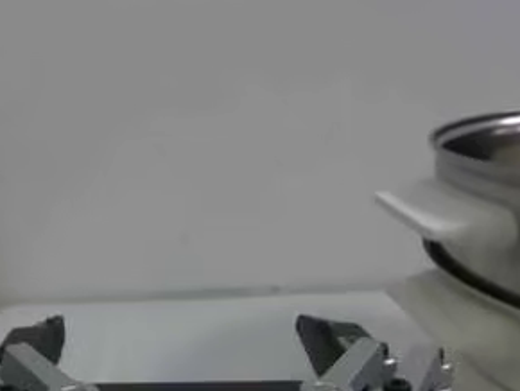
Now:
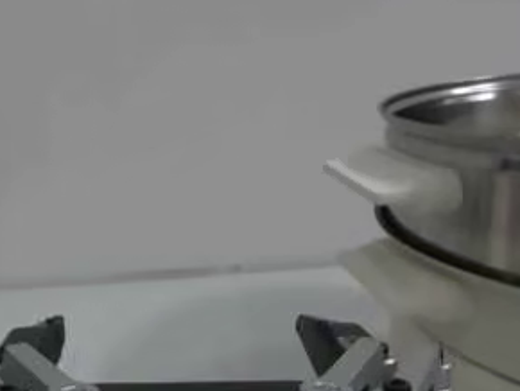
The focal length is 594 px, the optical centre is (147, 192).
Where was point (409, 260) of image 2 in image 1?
[460, 295]
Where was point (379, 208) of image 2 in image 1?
[430, 243]
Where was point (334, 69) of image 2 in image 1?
[379, 93]
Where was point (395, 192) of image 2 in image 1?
[448, 228]
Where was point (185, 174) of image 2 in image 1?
[227, 195]
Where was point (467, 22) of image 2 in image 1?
[517, 47]
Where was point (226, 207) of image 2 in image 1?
[268, 228]
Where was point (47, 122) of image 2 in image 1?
[93, 142]
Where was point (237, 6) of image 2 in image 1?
[283, 30]
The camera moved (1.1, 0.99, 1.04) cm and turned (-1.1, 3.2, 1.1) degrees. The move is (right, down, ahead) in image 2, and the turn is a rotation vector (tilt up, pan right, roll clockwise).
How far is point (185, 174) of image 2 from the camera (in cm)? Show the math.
Match in image 1: (227, 195)
Lens distortion: small
With the camera's turn undone = (227, 195) rotated by (1.1, -3.2, -1.1) degrees = (193, 182)
Shift in x = 193 - 185 = 8 px, too small to triangulate
Depth: about 69.0 cm
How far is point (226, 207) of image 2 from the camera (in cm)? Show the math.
Match in image 1: (268, 228)
Lens distortion: small
With the camera's turn undone = (268, 228) rotated by (1.1, -3.2, -1.1) degrees = (234, 214)
Shift in x = 234 - 226 = 8 px, too small to triangulate
Depth: about 69.6 cm
